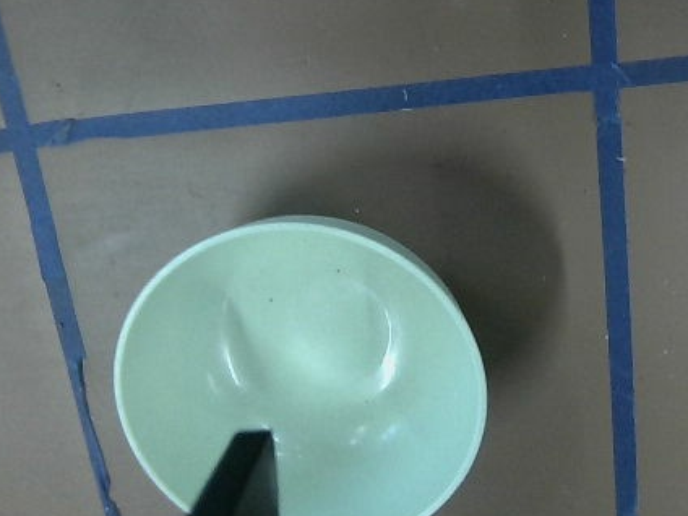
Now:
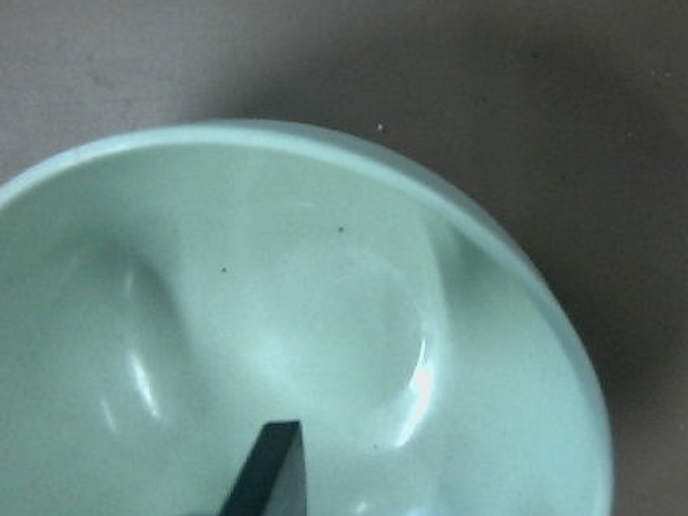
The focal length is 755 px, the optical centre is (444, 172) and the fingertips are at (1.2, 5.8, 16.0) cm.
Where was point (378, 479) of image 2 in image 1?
[368, 415]
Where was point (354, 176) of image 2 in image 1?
[345, 241]
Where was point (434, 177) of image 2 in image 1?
[389, 238]
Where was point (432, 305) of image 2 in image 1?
[393, 311]
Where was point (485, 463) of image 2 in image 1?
[427, 397]
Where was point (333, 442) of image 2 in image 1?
[340, 397]
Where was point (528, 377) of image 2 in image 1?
[445, 343]
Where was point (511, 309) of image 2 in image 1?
[435, 308]
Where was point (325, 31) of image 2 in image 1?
[323, 160]
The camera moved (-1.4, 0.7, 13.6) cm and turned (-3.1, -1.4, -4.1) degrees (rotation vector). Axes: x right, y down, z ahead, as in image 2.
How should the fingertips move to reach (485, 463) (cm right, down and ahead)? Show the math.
Match in image 1: (427, 397)
Lens distortion: small
Without the rotation = (427, 397) rotated by (3.1, 1.4, 4.1) degrees = (431, 352)
Shift in y = 352 - 463 = -111 px
Pixels from centre = 352 - 172 = 180 px
Depth = (focal length * move down - pixels from centre * move ahead) / shift = (755 * 0.7 - 180 * 13.6) / (-111) = (528.5 - 2448) / (-111) = -1919.5 / (-111) = 17.3 cm
Right of the camera = (x - centre x) * depth / focal length = (485 - 444) * 17.3 / 755 = 0.9 cm
Down from the camera = (y - centre y) * depth / focal length = (463 - 172) * 17.3 / 755 = 6.7 cm
Offset = (right, down, depth) - fingertips = (0.9, 6.7, 17.3) - (1.2, 5.8, 16.0) = (-0.3, 0.9, 1.3) cm
Between the fingers? maybe
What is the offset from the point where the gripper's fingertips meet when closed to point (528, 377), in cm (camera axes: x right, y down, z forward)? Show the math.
Match in image 1: (445, 343)
Lens distortion: small
Without the rotation = (445, 343) rotated by (3.1, 1.4, 4.1) degrees = (453, 301)
Shift in y = 301 - 377 = -76 px
Pixels from centre = 301 - 172 = 129 px
Depth = (focal length * move down - pixels from centre * move ahead) / shift = (755 * 0.7 - 129 * 13.6) / (-76) = (528.5 - 1754.4) / (-76) = -1225.9 / (-76) = 16.1 cm
Right of the camera = (x - centre x) * depth / focal length = (528 - 444) * 16.1 / 755 = 1.8 cm
Down from the camera = (y - centre y) * depth / focal length = (377 - 172) * 16.1 / 755 = 4.4 cm
Offset = (right, down, depth) - fingertips = (1.8, 4.4, 16.1) - (1.2, 5.8, 16.0) = (0.6, -1.4, 0.1) cm
Between the fingers? maybe
